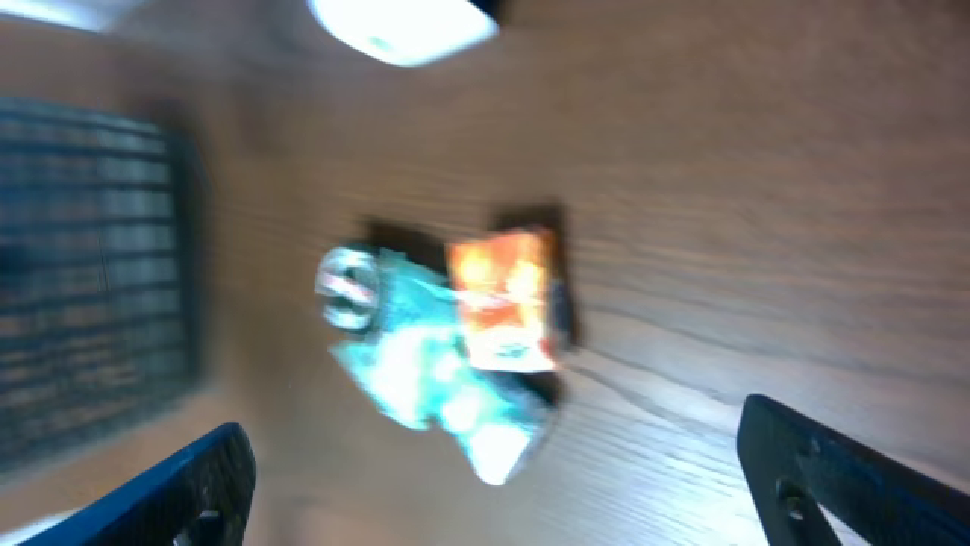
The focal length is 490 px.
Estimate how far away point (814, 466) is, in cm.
6.9
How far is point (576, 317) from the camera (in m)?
0.268
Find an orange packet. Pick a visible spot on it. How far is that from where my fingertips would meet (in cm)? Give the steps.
Where the fingertips would meet: pixel (479, 451), depth ≈ 9.5 cm
Orange packet: pixel (496, 264), depth ≈ 26.2 cm
Forward = object depth - fingertip depth = 26.2 - 9.5 = 16.7 cm
Right of the fingertips ≈ 0.9 cm
Down from the fingertips ≈ -3.8 cm
Distance = √(forward² + right² + down²) = √(16.7² + 0.9² + (-3.8)²) = 17.2 cm
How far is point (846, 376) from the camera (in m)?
0.192
